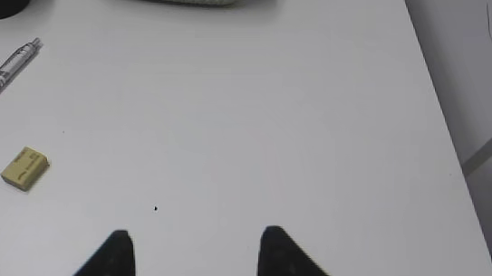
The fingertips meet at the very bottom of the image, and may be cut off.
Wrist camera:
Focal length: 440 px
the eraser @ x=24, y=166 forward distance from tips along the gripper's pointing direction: 23 centimeters
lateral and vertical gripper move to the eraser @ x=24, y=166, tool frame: 13 centimeters left, 7 centimeters down
